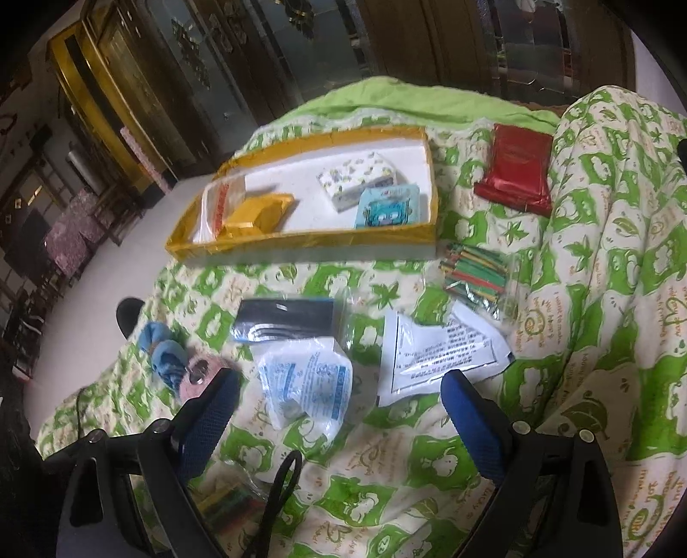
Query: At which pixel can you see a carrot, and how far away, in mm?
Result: I don't see the carrot anywhere in the frame.
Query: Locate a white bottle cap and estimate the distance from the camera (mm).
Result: I don't see any white bottle cap in this image.
Query: In this photo, does the blue-printed plastic pouch at pixel [307, 386] lie less than 100 mm from the point the shot was taken from?
Result: Nope.
Query: Guess how far the black packet is from the lens. A rough figure will do.
Result: 187 mm.
Query: Locate a red foil packet and estimate the distance from the camera (mm).
Result: [515, 172], 196 mm
